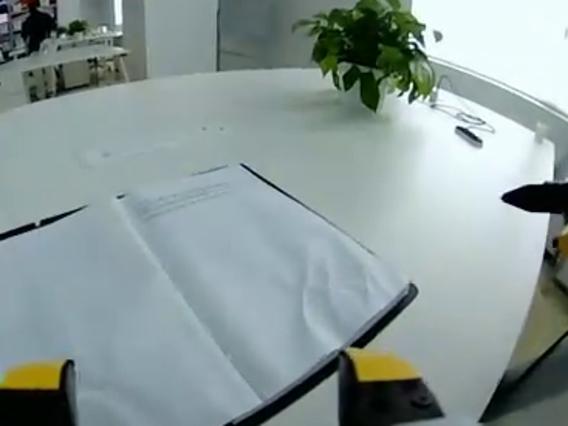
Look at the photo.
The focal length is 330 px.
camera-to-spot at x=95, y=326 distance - 21.6 cm
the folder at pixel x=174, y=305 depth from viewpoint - 24.7 cm
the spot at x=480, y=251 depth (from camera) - 39.2 cm
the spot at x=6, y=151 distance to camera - 46.7 cm
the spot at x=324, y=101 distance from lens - 90.9 cm
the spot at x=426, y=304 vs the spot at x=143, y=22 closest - The spot at x=426, y=304
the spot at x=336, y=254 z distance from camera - 32.4 cm
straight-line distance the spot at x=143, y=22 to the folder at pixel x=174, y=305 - 282.0 cm
